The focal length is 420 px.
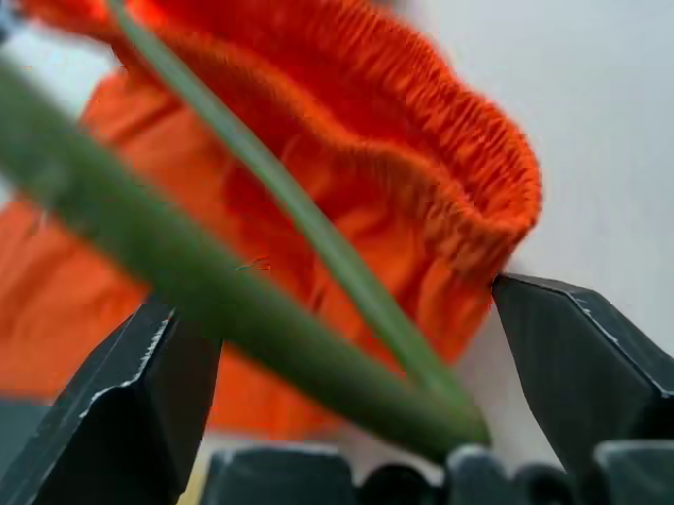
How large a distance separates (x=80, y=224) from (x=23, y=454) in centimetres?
4.0

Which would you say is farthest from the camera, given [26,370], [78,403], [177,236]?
[26,370]

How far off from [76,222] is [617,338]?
0.309 ft

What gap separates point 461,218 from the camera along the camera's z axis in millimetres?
102

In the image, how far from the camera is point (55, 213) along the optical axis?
0.078 metres

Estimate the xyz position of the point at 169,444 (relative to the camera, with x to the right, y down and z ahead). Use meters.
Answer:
(-0.025, 0.029, 0.062)

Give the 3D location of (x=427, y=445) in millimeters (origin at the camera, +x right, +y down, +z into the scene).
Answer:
(14, 31, 67)

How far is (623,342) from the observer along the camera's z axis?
0.208ft

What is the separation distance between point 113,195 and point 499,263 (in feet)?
0.281

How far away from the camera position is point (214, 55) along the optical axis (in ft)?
0.470

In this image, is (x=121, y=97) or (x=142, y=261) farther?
(x=121, y=97)

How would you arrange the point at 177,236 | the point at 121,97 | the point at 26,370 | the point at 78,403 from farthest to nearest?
the point at 121,97 → the point at 26,370 → the point at 177,236 → the point at 78,403

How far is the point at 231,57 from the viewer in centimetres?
14.0

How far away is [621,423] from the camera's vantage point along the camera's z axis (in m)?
0.061

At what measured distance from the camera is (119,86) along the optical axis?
0.286 metres

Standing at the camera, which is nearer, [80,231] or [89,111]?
[80,231]

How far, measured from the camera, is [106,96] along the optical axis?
0.935 ft

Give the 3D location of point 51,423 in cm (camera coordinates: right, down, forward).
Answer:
(-3.7, 2.2, 5.4)

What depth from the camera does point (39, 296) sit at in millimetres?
200

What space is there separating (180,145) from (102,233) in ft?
0.559

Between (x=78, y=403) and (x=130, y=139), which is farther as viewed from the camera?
(x=130, y=139)
